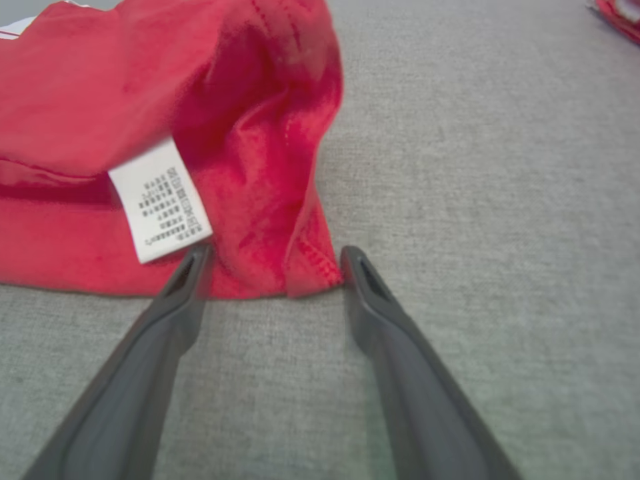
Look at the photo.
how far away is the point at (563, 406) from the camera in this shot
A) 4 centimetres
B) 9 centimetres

B) 9 centimetres

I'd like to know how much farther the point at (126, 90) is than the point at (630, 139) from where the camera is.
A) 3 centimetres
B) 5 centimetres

A) 3 centimetres

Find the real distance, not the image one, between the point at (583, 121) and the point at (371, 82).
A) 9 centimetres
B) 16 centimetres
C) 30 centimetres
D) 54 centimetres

A) 9 centimetres

